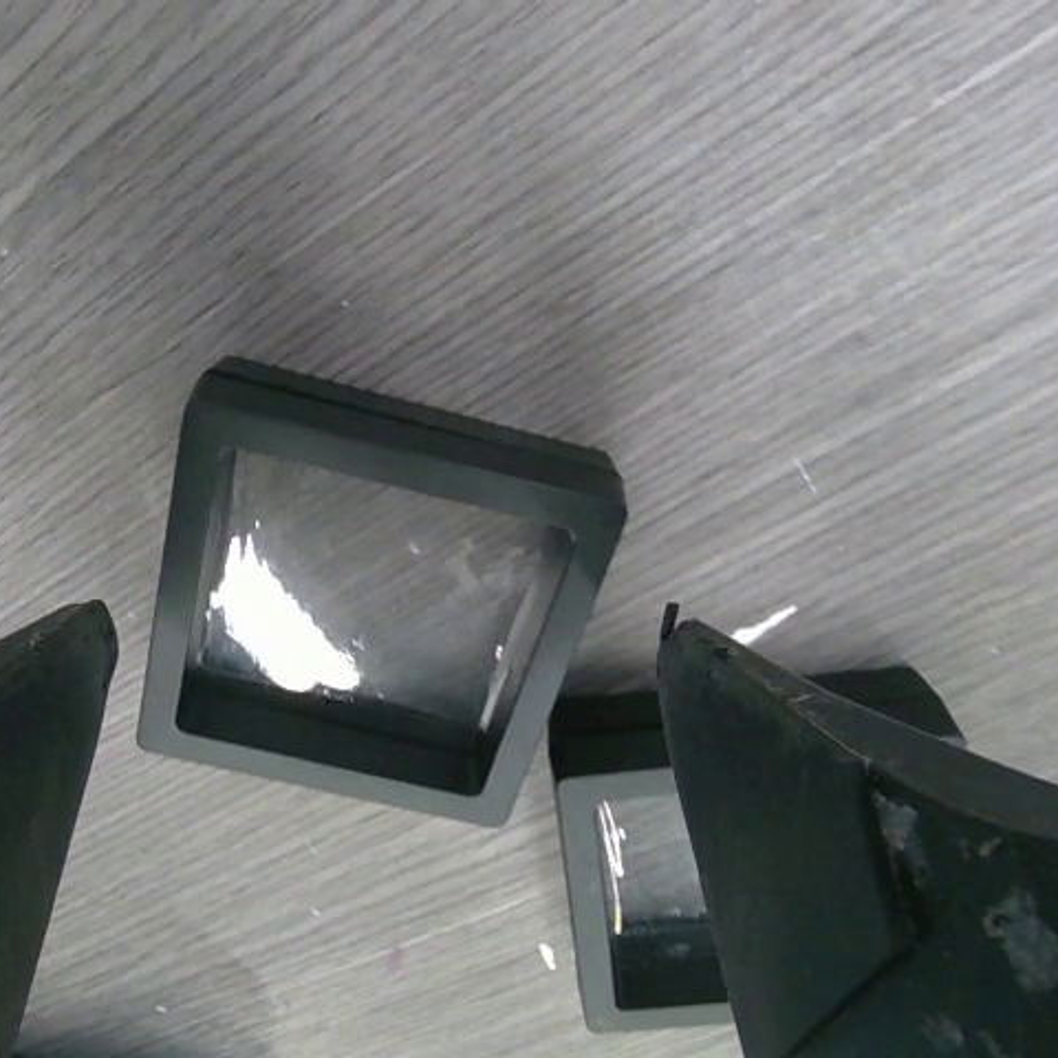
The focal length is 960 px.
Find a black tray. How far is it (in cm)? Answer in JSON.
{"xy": [402, 433], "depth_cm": 14.8}
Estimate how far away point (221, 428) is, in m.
0.144
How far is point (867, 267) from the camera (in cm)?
14.5
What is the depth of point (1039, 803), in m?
0.077
